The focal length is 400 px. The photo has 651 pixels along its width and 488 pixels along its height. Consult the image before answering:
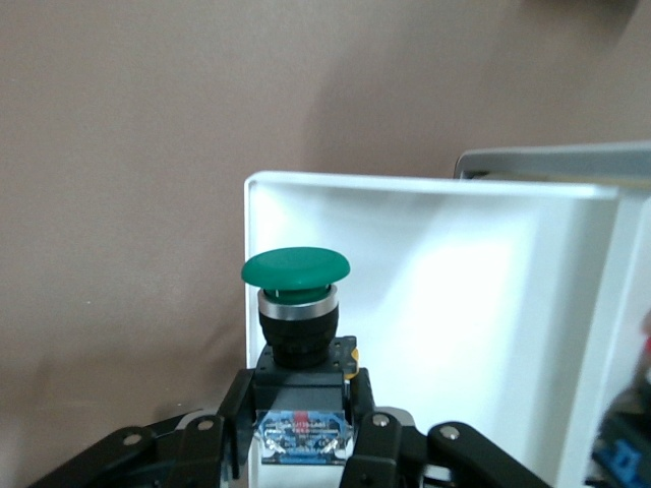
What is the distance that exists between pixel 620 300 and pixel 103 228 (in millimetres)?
333

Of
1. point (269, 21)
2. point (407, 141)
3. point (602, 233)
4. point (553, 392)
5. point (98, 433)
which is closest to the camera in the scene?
point (602, 233)

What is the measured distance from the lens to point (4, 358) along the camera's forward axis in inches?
11.97

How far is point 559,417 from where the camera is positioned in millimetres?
235

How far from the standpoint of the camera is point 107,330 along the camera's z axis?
1.002ft

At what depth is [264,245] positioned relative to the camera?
202 mm

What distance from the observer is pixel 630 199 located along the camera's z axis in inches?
7.27

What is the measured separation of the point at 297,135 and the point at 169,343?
7.52 inches

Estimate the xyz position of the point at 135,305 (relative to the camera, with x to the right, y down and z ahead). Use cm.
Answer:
(-14.8, 4.6, 30.2)

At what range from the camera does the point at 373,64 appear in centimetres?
27.1

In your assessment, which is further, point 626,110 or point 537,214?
point 626,110

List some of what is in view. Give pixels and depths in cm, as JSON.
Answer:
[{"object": "button", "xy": [297, 306], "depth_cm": 13.7}]

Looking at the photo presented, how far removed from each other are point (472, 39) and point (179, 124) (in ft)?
0.695

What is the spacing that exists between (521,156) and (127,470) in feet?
0.722

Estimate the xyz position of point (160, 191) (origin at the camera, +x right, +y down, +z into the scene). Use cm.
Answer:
(-12.0, -3.9, 28.1)

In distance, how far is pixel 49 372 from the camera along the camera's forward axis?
31.1cm

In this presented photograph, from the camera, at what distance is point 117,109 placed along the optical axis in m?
0.264

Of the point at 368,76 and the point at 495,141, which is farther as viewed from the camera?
the point at 495,141
